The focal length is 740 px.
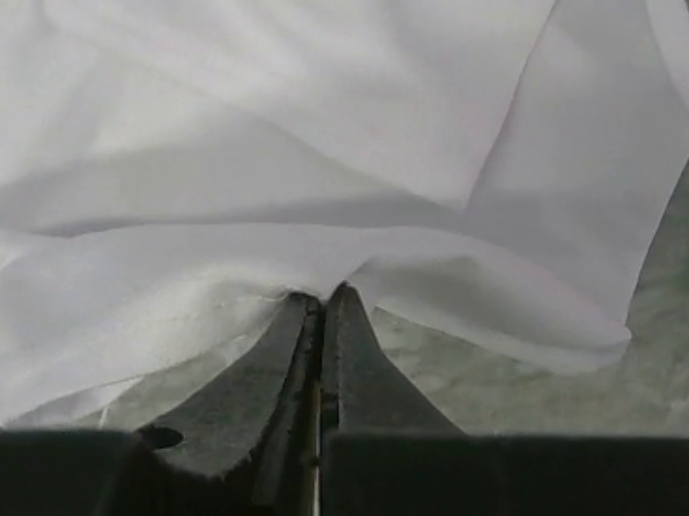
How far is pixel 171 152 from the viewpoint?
0.866 feet

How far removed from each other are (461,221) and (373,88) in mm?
59

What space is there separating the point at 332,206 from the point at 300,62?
53 millimetres

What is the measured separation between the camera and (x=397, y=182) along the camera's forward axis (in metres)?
0.271

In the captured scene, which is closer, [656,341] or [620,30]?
[620,30]

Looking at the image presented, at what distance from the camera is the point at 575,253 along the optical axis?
0.281 metres

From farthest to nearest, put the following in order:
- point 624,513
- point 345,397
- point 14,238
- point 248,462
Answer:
point 14,238, point 345,397, point 248,462, point 624,513

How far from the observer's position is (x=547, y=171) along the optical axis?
0.272m

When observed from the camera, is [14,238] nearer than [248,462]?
No

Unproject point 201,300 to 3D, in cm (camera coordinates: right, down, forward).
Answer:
(-3.6, 1.1, 18.8)

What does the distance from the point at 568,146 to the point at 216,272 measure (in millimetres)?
149

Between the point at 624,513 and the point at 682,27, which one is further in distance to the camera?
the point at 682,27

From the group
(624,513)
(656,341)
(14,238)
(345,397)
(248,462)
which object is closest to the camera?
(624,513)

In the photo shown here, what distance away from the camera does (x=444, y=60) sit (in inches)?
10.26

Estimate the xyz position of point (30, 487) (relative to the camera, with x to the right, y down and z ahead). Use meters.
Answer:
(-0.014, 0.010, 0.033)

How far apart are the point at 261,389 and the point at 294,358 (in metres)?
0.012

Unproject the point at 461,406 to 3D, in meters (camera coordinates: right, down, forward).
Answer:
(0.046, 0.058, 0.294)

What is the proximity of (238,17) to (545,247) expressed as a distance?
0.141 metres

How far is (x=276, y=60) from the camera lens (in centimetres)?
25.8

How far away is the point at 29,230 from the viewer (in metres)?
0.268

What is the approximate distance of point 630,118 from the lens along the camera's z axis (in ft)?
0.882

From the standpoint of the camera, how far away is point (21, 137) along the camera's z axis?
0.853ft

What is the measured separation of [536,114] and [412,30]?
55mm
